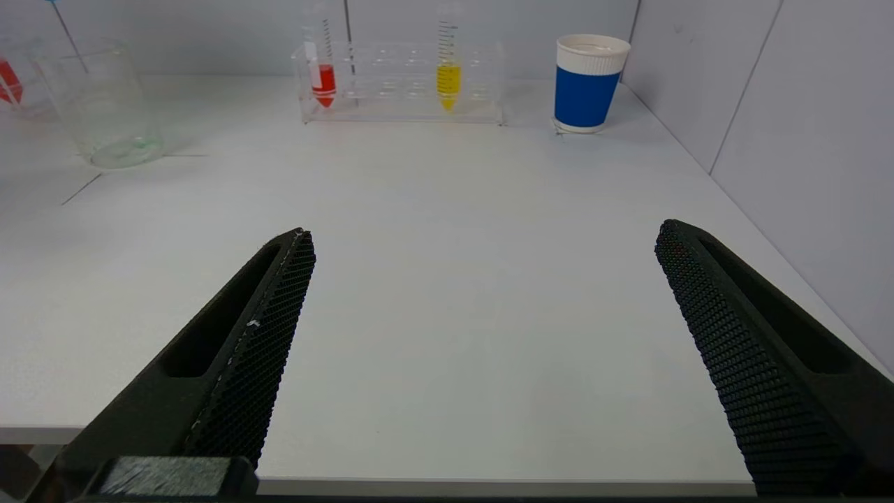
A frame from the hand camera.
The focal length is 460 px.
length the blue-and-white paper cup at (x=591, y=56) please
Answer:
110 mm.
